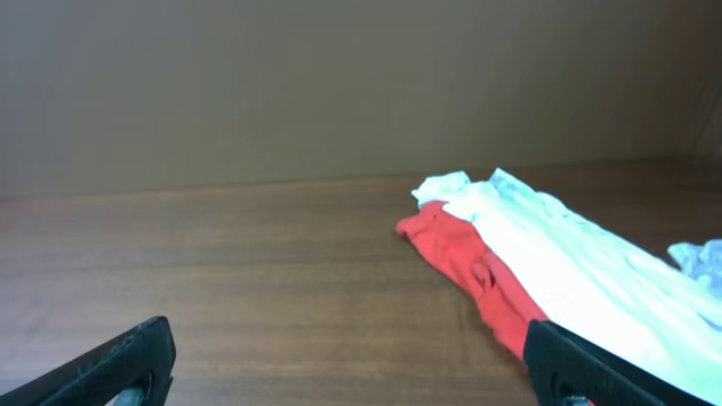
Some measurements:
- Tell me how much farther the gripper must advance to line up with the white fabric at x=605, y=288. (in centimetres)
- 18.1 cm in the pointing direction.
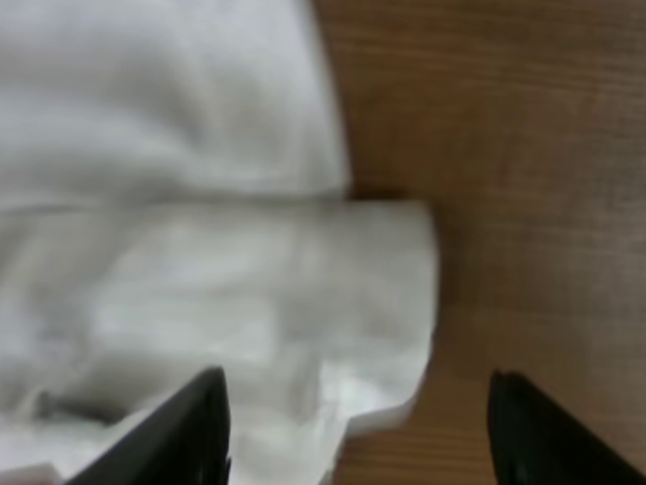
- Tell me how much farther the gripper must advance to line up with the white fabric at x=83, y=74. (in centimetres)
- 3.9 cm in the pointing direction.
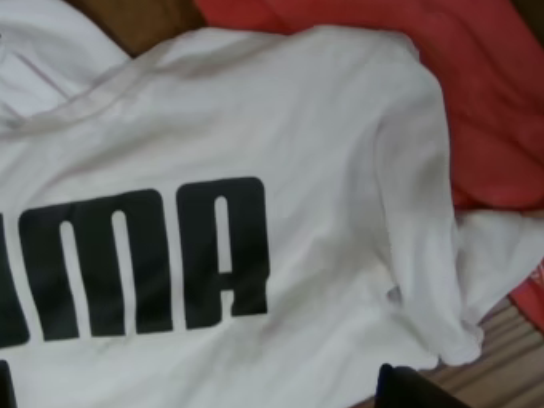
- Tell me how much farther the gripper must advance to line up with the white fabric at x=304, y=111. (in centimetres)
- 19.9 cm in the pointing direction.
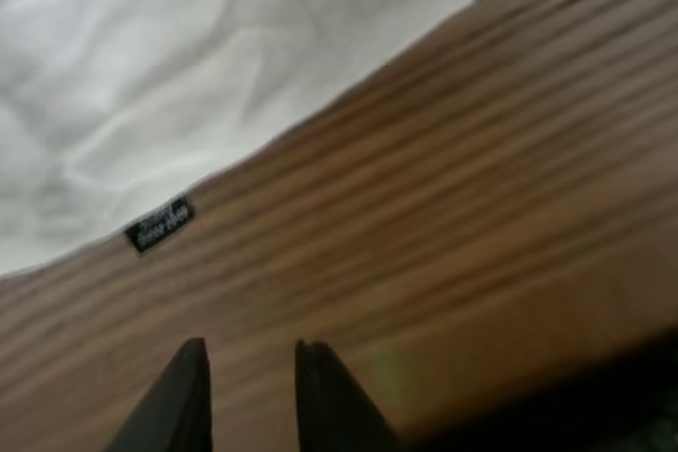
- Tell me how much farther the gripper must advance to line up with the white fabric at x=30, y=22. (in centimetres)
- 3.5 cm in the pointing direction.
